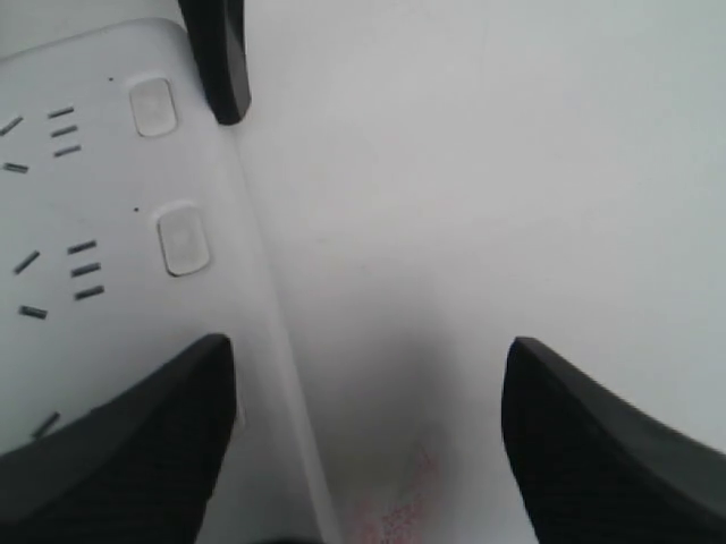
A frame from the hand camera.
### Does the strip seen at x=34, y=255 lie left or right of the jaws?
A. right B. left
B

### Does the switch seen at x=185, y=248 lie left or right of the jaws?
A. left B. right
A

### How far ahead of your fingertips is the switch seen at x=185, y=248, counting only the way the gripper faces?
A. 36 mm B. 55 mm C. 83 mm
A

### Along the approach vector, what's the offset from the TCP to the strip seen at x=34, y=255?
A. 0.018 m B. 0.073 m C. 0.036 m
C

